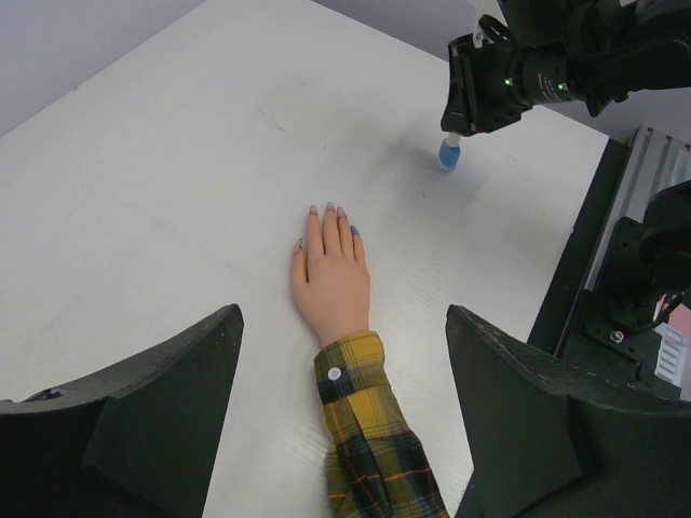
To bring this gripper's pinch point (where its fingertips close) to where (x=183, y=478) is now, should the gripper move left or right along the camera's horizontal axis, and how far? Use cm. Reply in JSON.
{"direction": "left", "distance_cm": 3.7}

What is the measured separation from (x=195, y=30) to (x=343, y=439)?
669mm

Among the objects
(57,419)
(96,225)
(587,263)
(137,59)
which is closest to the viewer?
(57,419)

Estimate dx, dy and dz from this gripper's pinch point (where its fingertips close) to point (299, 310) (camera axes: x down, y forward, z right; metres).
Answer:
(0.032, 0.320, -0.052)

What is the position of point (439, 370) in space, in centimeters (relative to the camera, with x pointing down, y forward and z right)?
(11.2, 45.1, 9.8)

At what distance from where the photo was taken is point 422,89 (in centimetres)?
66.4

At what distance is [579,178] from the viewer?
603 millimetres

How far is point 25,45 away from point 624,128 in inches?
34.59

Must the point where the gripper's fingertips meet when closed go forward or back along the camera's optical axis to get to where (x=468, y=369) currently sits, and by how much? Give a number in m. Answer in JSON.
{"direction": "back", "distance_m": 0.027}

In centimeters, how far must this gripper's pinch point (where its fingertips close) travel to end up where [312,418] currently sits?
30.0

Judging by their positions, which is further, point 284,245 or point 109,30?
point 109,30

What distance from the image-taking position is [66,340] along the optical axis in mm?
431

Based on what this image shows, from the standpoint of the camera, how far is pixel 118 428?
0.070 meters

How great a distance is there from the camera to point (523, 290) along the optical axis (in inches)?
19.95

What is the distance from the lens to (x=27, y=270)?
46.5 cm

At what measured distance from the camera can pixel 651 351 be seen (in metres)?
0.475

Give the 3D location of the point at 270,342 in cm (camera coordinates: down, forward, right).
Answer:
(8.2, 44.9, -8.2)

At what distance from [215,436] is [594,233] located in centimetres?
58.1

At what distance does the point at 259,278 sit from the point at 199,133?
24.4cm

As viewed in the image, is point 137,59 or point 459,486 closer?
point 459,486

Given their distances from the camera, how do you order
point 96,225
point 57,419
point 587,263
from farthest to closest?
point 587,263 → point 96,225 → point 57,419

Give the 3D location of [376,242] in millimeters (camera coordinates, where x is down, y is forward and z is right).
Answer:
(-28, 521, 35)

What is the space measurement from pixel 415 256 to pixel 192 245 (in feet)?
0.870

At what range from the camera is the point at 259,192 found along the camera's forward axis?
0.541 metres

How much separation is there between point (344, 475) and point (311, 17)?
0.714 meters

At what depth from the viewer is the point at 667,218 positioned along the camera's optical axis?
1.358 ft

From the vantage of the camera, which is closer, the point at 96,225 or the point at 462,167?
the point at 96,225
